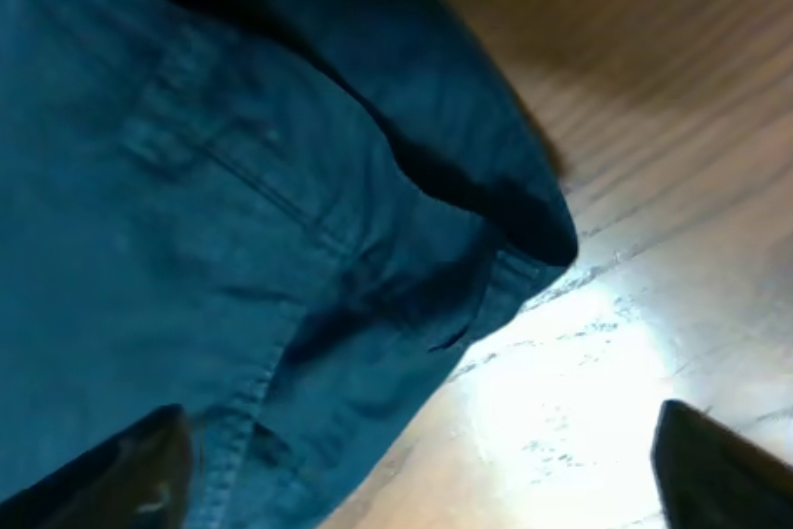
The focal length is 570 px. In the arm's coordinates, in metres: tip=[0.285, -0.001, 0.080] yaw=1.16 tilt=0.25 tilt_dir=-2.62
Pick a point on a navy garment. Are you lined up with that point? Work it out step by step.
Navy garment: pixel (216, 207)
Going straight down, the gripper lands at: (473, 285)
Gap right in the picture ≈ -0.086 m
Gap up in the picture ≈ 0.019 m
Picture right, in the arm's axes = (cos(yaw), sin(yaw)) = (cos(1.16), sin(1.16)) = (0.399, 0.917)
Picture up, in the arm's axes = (-sin(yaw), cos(yaw)) = (-0.917, 0.399)
Move = gap right · picture right + gap up · picture up = -0.086 · (0.399, 0.917) + 0.019 · (-0.917, 0.399) = (-0.052, -0.071) m
Goal = tip + move = (0.285, -0.001) + (-0.052, -0.071) = (0.233, -0.072) m
Distance to move = √((-0.052)² + (-0.071)²) = 0.088 m
Lined up (within 0.02 m)? 0.088 ≥ 0.02, so no
